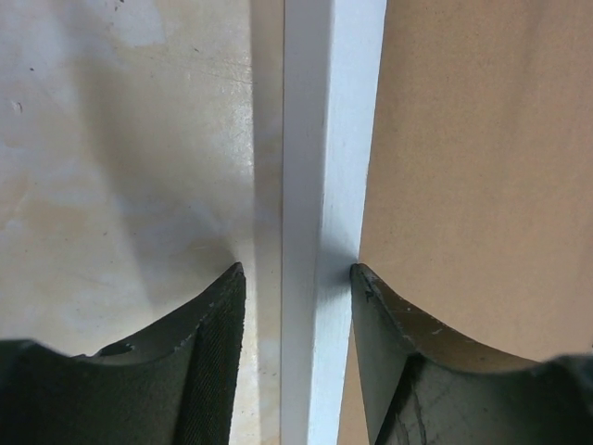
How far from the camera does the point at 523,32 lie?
159mm

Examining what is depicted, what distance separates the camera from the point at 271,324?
0.17 meters

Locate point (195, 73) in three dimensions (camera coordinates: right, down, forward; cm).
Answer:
(-2.9, -4.3, 11.5)

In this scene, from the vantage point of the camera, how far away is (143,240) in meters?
0.13

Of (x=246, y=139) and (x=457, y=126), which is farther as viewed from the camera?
(x=457, y=126)

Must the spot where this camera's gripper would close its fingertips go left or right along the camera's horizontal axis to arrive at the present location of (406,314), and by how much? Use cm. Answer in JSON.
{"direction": "right", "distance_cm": 2.5}

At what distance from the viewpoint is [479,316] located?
234 millimetres

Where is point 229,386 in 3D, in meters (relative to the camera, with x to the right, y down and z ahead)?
(-0.019, 0.045, 0.111)

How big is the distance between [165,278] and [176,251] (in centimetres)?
1.1

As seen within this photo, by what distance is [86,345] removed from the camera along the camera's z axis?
0.13 m

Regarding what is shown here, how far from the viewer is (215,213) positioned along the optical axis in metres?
0.14

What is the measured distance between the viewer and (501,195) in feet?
0.64

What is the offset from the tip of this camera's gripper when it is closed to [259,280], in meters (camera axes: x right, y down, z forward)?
(-0.016, 0.004, 0.011)

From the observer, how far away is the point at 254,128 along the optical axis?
0.13 metres

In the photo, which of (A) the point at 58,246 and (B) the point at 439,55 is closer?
(A) the point at 58,246

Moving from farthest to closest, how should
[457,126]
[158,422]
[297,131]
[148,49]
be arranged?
[457,126] > [297,131] > [148,49] > [158,422]

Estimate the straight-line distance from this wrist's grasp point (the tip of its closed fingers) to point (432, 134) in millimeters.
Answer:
77

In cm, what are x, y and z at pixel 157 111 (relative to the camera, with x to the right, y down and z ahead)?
(-4.0, -3.2, 11.4)

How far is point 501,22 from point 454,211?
0.08 metres

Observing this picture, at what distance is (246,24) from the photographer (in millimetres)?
117

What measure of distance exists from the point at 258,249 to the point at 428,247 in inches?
3.25

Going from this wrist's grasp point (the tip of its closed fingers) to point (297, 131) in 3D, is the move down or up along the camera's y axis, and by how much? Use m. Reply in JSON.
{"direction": "up", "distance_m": 0.049}

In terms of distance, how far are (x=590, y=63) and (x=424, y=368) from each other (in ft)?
0.65

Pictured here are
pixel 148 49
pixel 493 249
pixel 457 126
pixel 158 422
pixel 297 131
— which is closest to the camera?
pixel 158 422

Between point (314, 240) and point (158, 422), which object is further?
point (314, 240)

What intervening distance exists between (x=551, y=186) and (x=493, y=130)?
0.07 m

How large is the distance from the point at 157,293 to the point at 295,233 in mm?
52
